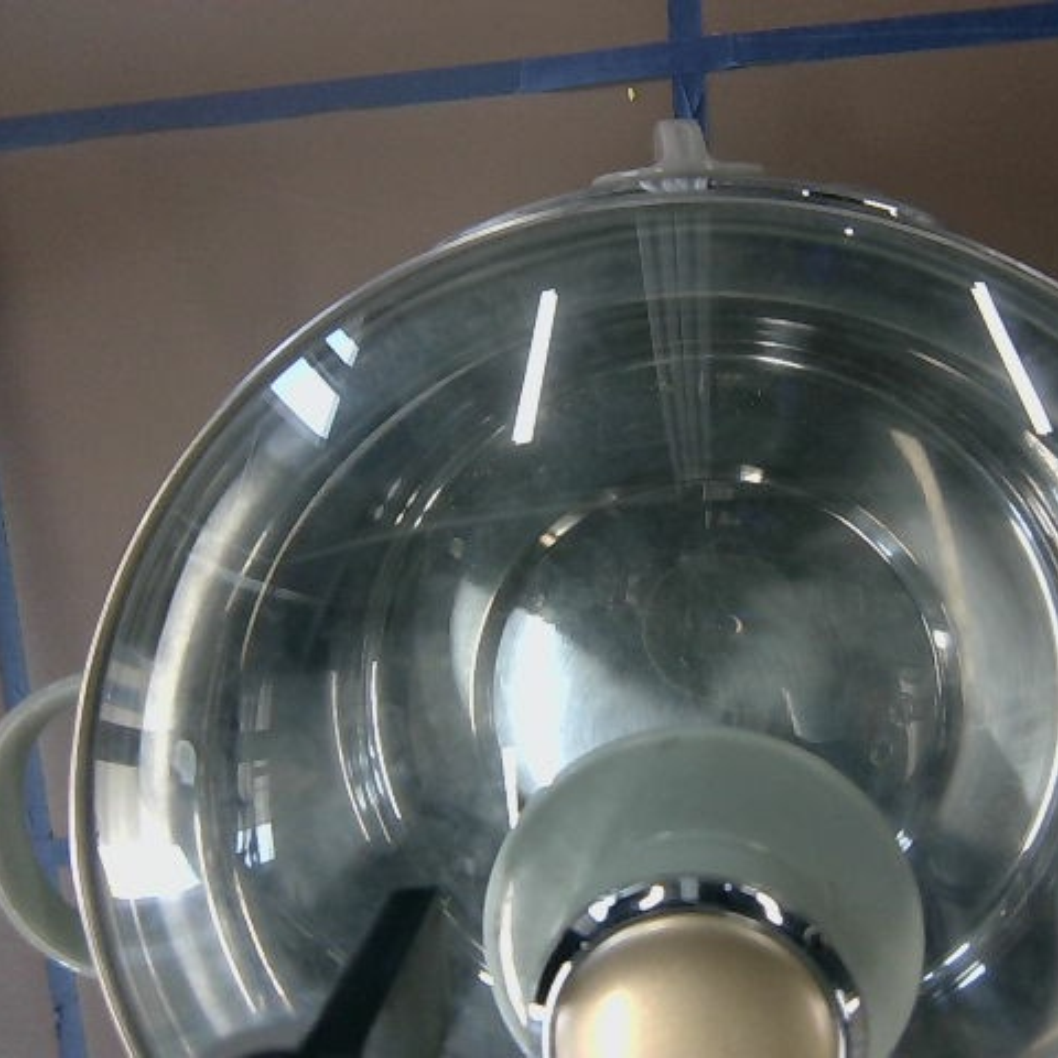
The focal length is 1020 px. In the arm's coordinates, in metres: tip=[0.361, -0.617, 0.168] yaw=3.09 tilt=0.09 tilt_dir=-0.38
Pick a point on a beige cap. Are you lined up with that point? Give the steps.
Beige cap: at (697, 997)
Where the gripper would land: (748, 905)
Offset right in the picture ≈ -0.006 m
Offset up in the picture ≈ 0.001 m
Picture right, in the arm's axes = (cos(yaw), sin(yaw)) = (cos(3.09), sin(3.09)) = (-0.999, 0.052)
Picture up, in the arm's axes = (-sin(yaw), cos(yaw)) = (-0.052, -0.999)
Move = offset right × picture right + offset up × picture up = -0.006 × (-0.999, 0.052) + 0.001 × (-0.052, -0.999) = (0.006, -0.001) m
Goal = tip + move = (0.361, -0.617) + (0.006, -0.001) = (0.367, -0.618) m
Length of the move = √(0.006² + (-0.001)²) = 0.006 m
Lined up (within 0.02 m)? 0.006 < 0.02, so yes
